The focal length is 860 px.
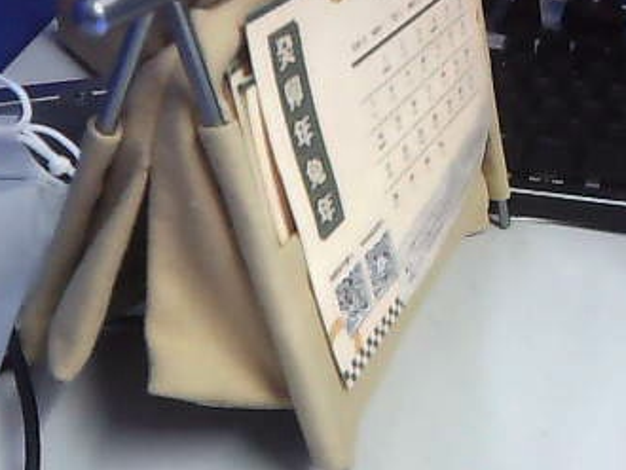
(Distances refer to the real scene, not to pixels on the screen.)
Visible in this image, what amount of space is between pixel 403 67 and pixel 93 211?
0.12 meters

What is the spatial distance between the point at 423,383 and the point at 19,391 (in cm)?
13.9

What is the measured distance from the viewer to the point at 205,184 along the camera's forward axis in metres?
0.22

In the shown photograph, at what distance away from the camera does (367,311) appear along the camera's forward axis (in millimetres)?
276

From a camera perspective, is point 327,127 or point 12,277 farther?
point 12,277

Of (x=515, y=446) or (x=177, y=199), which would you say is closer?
(x=177, y=199)

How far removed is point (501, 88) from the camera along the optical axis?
0.44 m

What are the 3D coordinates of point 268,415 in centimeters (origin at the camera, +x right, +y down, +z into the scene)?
(-1.5, 6.2, 28.9)

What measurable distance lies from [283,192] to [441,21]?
12.5cm

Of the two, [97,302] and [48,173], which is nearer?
[97,302]

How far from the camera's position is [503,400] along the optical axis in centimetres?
30.6

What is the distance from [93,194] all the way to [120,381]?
91 millimetres

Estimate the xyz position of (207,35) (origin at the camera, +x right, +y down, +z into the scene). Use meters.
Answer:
(-0.025, -0.047, 0.209)

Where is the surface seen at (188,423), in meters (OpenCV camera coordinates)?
(-0.041, 0.063, 0.284)

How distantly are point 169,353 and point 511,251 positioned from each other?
20.1 cm

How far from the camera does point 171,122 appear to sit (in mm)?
214

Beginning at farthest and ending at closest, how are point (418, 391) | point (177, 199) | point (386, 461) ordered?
point (418, 391) > point (386, 461) > point (177, 199)

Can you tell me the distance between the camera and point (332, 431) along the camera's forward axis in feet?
0.82

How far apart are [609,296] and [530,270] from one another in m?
0.04

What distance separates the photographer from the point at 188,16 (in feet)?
0.67

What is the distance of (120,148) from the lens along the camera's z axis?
222 mm

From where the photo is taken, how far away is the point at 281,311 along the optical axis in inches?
9.13

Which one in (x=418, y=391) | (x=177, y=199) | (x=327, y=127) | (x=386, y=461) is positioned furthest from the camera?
(x=418, y=391)
